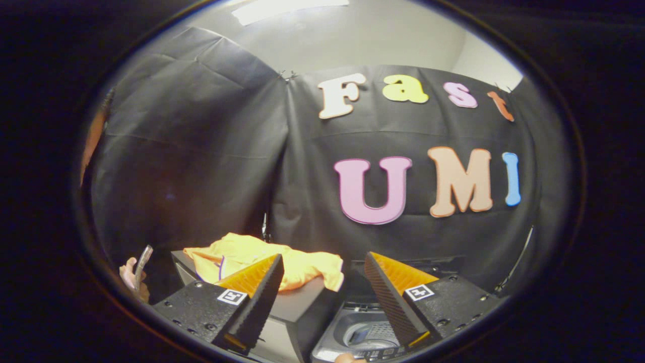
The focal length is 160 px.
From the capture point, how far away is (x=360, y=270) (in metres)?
0.404

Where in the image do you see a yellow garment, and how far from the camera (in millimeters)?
[302,264], 310 millimeters

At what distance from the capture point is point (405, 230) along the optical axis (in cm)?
58.1

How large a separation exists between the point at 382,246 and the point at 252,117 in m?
0.882

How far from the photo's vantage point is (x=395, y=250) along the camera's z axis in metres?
0.584

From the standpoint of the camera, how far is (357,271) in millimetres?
409

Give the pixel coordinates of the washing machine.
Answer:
[363,332]

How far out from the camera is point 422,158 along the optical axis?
0.585 metres

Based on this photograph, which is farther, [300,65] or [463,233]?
[300,65]

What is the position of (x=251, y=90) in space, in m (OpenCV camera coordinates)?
(-0.384, -0.565, 0.629)

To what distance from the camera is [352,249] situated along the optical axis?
25.17 inches

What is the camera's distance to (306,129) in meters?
0.810

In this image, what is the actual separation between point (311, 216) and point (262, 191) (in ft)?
0.859

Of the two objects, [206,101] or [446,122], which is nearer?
[206,101]

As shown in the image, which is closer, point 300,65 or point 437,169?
point 437,169

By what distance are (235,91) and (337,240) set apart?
2.908ft

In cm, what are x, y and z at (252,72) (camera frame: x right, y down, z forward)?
(-40.0, -70.8, 59.6)

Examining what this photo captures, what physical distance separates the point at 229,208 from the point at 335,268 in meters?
0.488

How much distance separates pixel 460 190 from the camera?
50.9 centimetres
